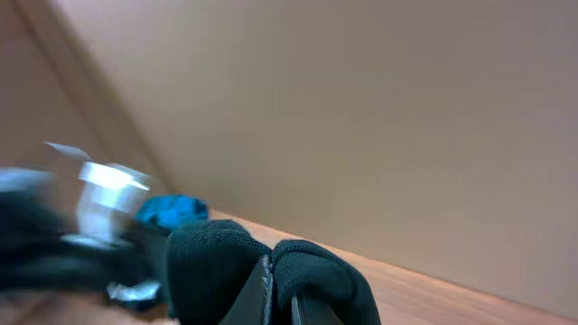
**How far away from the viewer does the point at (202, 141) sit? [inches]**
about 30.4 in

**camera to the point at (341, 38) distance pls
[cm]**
about 41.6 cm

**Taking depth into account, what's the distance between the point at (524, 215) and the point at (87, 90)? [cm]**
about 105.1 cm

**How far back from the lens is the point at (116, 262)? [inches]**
about 11.6 in

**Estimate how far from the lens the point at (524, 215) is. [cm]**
about 42.7 cm

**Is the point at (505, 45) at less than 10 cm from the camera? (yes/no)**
no

